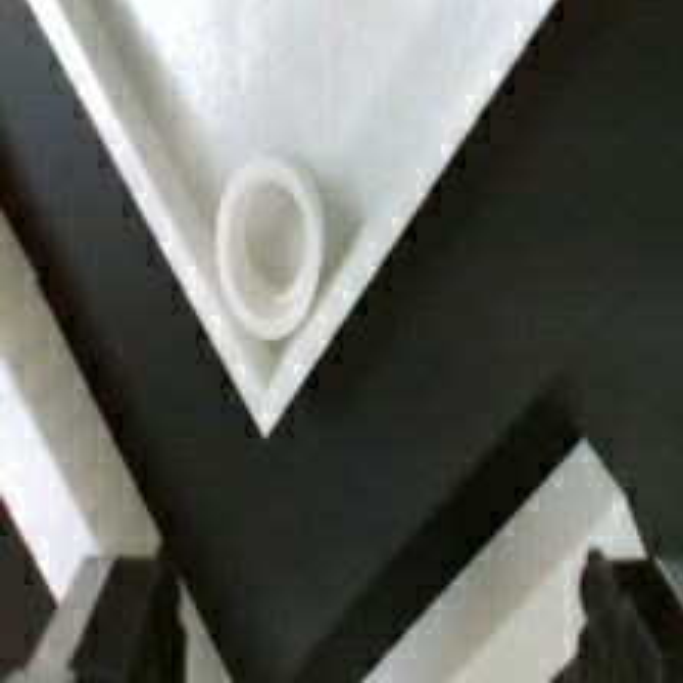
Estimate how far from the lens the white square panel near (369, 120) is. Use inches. 6.7 inches
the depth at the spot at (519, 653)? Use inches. 6.7 inches
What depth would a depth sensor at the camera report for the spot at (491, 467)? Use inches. 7.4 inches
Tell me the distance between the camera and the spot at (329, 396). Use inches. 7.3 inches
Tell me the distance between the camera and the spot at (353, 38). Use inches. 6.6 inches
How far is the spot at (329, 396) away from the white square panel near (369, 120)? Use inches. 2.4 inches
